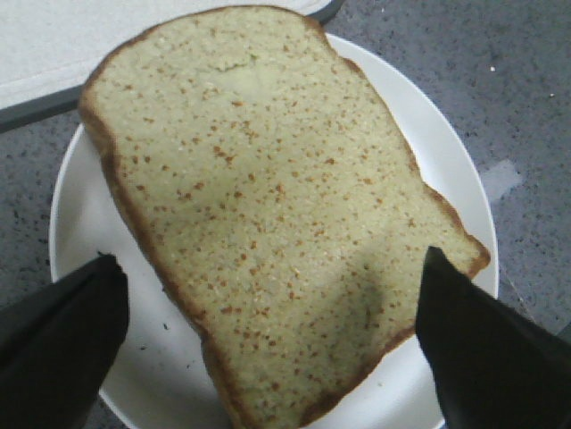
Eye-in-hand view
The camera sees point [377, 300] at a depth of 0.152 m.
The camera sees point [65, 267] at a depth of 0.150 m.
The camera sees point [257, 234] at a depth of 0.143 m.
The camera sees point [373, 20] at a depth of 0.245 m.
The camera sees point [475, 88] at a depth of 0.256 m.
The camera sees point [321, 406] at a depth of 0.136 m.
